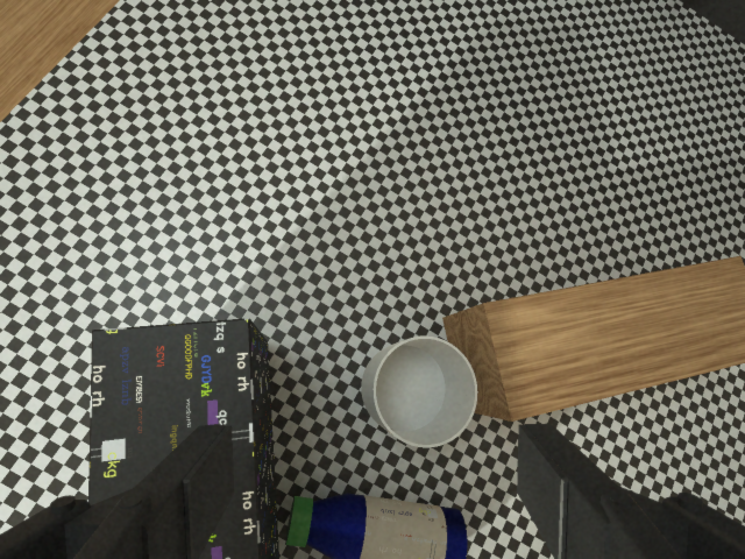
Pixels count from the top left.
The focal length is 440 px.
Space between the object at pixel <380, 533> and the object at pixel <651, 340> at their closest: 3 in
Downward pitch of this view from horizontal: 74 degrees
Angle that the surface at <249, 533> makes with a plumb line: 90 degrees
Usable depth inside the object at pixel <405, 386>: 2 in
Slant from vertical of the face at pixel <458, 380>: 1 degree
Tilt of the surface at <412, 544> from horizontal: 3 degrees
